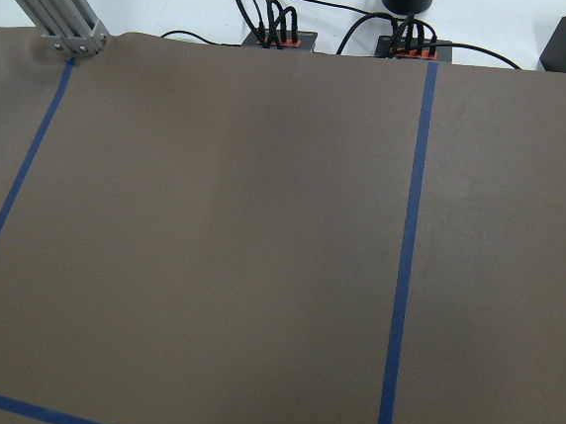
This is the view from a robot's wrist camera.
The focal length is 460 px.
<question>Now find how far the surface at <143, 328> is from the surface at <418, 368>. Measure in inches. Format: JSON</question>
<answer>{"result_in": 9}</answer>
<question>the camera and the surface at <526, 144> more than 7 inches apart? Format: JSON</question>
<answer>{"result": true}</answer>
<question>How far back from the lens is the surface at <424, 154>, in inches? Format: JSON</question>
<answer>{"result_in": 17}</answer>
<question>Looking at this photo, what's the depth of the surface at <295, 66>, in inches? Format: JSON</question>
<answer>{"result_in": 19}</answer>
<question>How far away from the viewer does the surface at <382, 55> sit, in inches? Format: JSON</question>
<answer>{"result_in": 22}</answer>
<question>Depth estimate for the surface at <143, 328>, please. Measure in inches. Format: JSON</question>
<answer>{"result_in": 16}</answer>
<question>Could you estimate how far the surface at <418, 368> is from the camera, in inches? Format: JSON</question>
<answer>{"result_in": 14}</answer>
